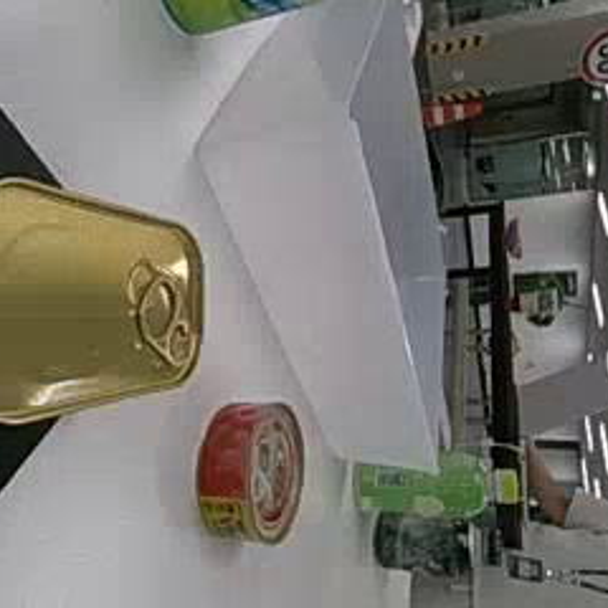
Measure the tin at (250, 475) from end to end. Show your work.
Actual size ≈ 6.8 cm
Edge pixels: (250, 406), (250, 540)
Size in pixels = 540 − 406 = 134 px
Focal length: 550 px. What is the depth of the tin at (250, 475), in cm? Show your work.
Distance from the camera = focal length × actual size ÷ size in pixels = 550 × 6.8 ÷ 134 = 27.9 cm
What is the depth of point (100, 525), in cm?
21.4
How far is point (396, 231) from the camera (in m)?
0.62
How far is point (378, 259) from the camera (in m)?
0.32
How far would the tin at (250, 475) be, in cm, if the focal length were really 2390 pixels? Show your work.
Distance from the camera = focal length × actual size ÷ size in pixels = 2390 × 6.8 ÷ 134 = 121.3 cm
